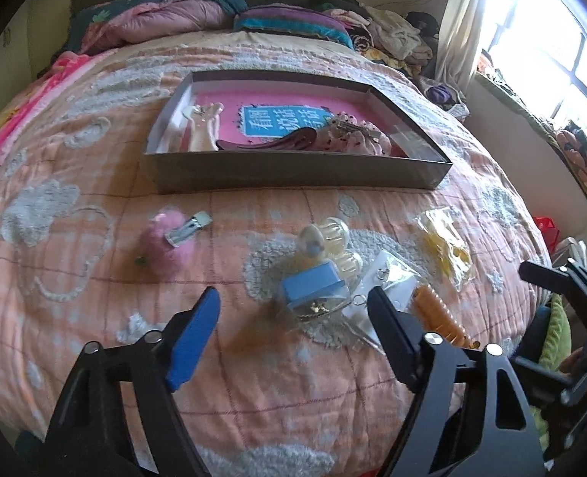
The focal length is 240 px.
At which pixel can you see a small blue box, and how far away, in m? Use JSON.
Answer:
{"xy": [312, 290], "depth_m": 0.109}

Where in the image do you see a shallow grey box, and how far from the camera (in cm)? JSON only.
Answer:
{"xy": [293, 176], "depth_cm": 18.2}

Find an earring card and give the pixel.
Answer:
(388, 286)

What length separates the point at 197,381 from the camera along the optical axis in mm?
106

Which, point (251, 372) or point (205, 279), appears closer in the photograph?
point (251, 372)

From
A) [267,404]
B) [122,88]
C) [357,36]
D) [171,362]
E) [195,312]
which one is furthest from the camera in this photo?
[357,36]

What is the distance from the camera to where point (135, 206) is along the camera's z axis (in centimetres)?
15.4

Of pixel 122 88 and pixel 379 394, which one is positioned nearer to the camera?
pixel 379 394

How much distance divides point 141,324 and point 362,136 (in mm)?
240

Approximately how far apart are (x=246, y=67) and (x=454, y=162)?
0.424m

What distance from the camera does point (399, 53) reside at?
44.88 inches

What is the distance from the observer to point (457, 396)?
13.0 cm

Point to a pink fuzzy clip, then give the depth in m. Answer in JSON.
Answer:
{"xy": [168, 247], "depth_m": 0.115}

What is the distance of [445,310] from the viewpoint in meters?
0.147

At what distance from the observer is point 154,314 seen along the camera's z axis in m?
0.119

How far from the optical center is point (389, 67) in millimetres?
589

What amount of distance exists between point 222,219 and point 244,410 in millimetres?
128

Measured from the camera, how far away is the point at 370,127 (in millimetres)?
227

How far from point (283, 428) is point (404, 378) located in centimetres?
8.3

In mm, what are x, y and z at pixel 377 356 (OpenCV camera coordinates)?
(55, 77, 133)

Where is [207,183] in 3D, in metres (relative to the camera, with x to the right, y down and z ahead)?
(-0.067, -0.042, 0.170)
